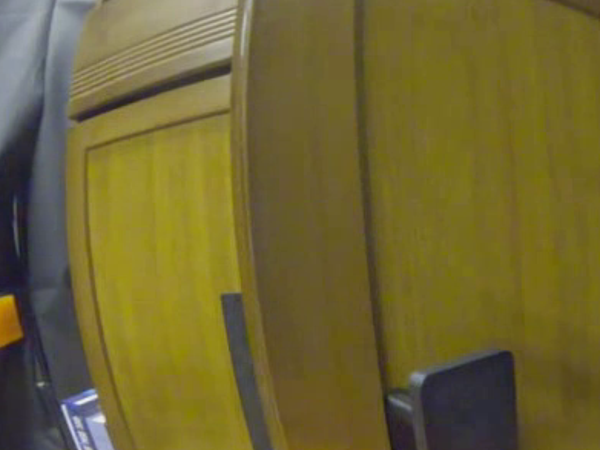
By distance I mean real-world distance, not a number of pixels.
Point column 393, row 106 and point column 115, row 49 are 36.8 cm apart.
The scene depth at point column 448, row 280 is 16.2 cm.
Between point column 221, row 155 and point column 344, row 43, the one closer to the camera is point column 344, row 43.
